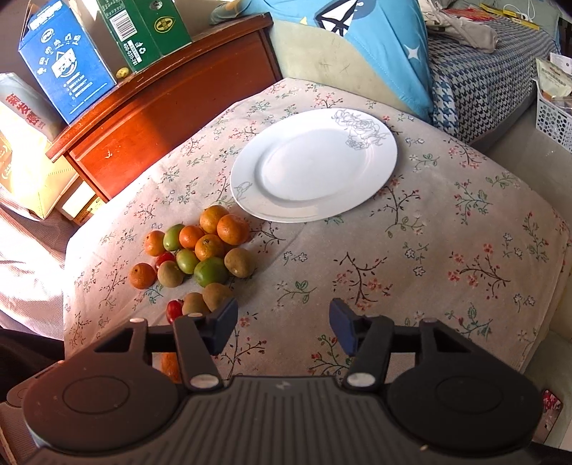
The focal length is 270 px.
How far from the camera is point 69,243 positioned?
0.42 m

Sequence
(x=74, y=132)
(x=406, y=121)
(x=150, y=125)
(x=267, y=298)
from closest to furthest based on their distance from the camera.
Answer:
(x=267, y=298) < (x=406, y=121) < (x=74, y=132) < (x=150, y=125)

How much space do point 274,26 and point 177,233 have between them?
1.435 ft

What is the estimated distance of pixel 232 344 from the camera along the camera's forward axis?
0.21 meters

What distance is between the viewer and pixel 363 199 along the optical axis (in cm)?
24.2

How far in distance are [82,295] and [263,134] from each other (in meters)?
0.36

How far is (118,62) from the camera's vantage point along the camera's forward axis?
0.41 metres

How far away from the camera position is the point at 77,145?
35.4cm

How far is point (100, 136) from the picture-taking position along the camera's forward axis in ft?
1.23

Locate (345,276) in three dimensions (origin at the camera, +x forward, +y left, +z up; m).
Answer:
(0.223, -0.054, -0.031)

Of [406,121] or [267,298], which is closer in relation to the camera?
[267,298]

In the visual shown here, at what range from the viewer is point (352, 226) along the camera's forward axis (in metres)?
0.25

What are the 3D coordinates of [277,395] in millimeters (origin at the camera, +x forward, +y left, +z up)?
(52, 1, -35)

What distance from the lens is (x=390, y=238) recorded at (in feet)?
0.75

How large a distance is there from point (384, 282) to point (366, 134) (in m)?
0.19

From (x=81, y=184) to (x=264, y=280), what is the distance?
1.796 feet

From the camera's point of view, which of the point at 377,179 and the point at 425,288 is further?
the point at 377,179

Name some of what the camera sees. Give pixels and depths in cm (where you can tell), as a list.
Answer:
- blue box (68,60)
- houndstooth cover (479,78): 35.6 cm
- white basket (553,114)
- blue cushion (378,39): 25.0 cm
- reddish wooden cabinet (157,118): 42.0 cm
- green box (150,28)
